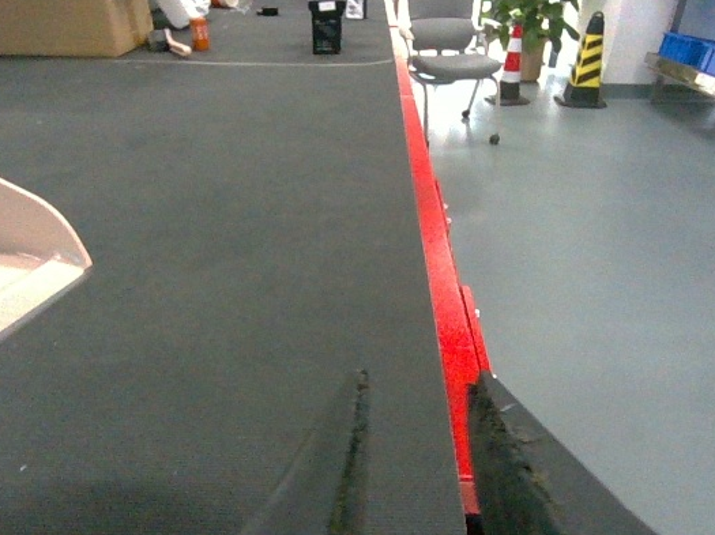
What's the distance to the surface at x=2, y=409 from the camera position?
I'd estimate 0.397 m.

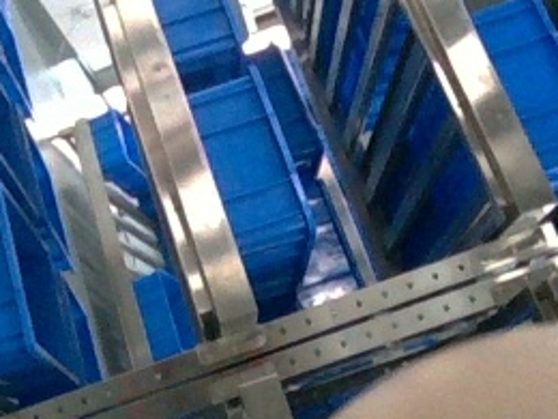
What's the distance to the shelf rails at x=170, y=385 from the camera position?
I'd estimate 1.617 m.

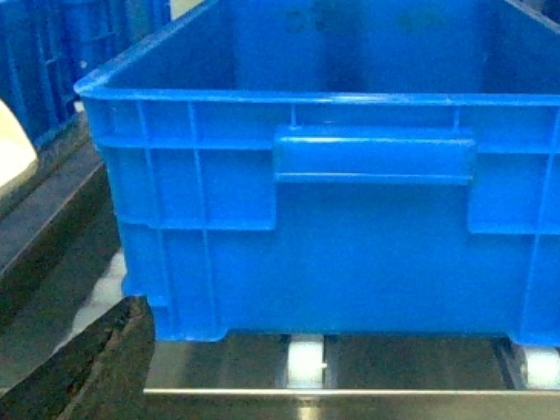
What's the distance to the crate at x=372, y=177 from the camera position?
I'd estimate 0.313 m.

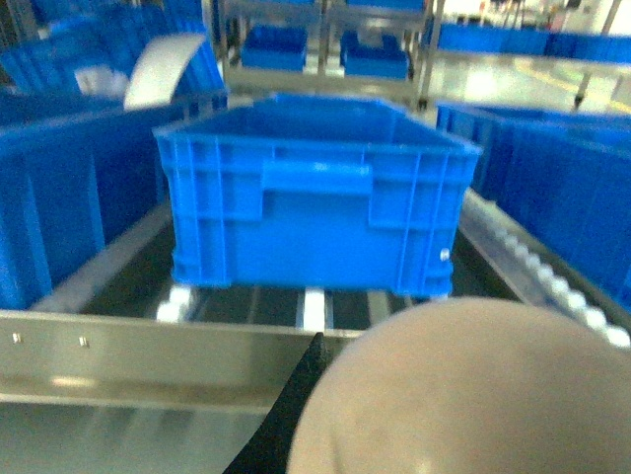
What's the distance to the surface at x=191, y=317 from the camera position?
I'd estimate 0.411 m.

